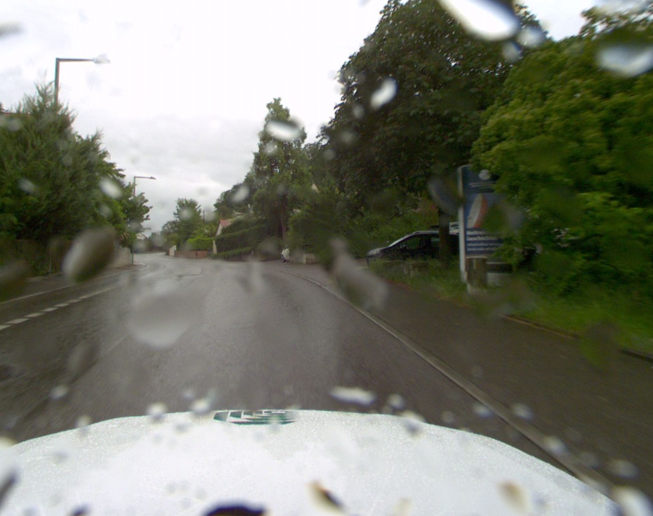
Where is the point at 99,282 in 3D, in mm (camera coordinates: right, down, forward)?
(-7587, 812, 15193)

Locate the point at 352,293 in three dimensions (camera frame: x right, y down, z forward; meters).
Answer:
(0.52, 0.82, 12.01)

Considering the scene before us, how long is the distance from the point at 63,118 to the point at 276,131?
119 ft

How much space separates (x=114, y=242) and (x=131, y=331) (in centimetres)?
2203

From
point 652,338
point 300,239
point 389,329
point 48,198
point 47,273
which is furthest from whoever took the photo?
point 300,239

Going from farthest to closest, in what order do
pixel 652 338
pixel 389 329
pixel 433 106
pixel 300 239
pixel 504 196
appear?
pixel 300 239 > pixel 433 106 > pixel 504 196 > pixel 389 329 > pixel 652 338

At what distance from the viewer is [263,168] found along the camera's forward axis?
50.2 metres

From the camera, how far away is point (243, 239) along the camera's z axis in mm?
52068

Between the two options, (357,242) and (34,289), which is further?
(357,242)

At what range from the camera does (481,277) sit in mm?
10056

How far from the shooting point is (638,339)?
20.5ft

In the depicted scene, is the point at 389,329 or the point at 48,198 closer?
the point at 389,329

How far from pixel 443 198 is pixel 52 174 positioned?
12.3m

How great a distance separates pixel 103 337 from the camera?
6561 millimetres

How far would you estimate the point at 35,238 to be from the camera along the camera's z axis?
1462 centimetres

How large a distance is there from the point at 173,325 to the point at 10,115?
9.31 meters

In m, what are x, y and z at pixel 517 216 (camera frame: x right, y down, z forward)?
(3.26, -0.76, 9.27)

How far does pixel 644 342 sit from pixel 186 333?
5.66 m

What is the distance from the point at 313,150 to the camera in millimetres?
17578

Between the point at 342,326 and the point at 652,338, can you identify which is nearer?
the point at 652,338

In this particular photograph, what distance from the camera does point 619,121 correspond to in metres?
7.77

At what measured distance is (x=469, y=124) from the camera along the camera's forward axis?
1178cm

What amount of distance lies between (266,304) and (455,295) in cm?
387
